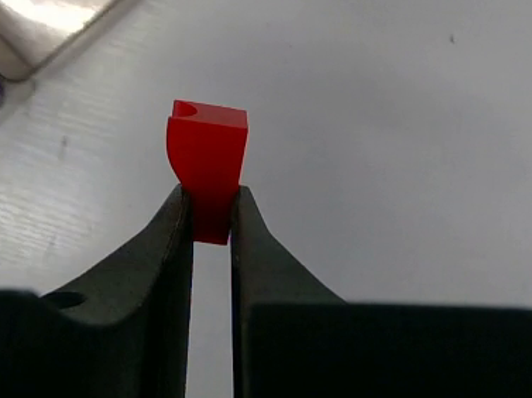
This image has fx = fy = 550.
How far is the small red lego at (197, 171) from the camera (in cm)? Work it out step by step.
True size ≈ 1.7 cm
Endpoints: (171, 167), (239, 178)
Apparent size = √((239 − 171)² + (178 − 167)²) = 69 px
Depth = focal length × true size / apparent size = 550 × 1.7 / 69 = 13.6 cm
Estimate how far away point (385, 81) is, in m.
0.310
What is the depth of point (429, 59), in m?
0.311
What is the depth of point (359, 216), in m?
0.320
